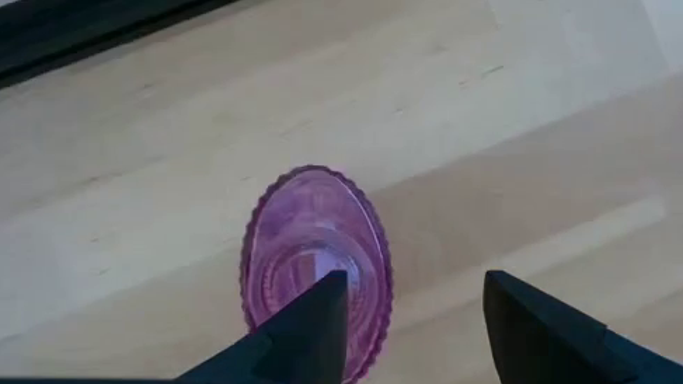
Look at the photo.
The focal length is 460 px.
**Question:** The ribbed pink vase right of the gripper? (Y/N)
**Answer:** N

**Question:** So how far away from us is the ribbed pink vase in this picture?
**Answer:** Depth: 120 mm.

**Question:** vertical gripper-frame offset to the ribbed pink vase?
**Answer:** Approximately 8 mm up.

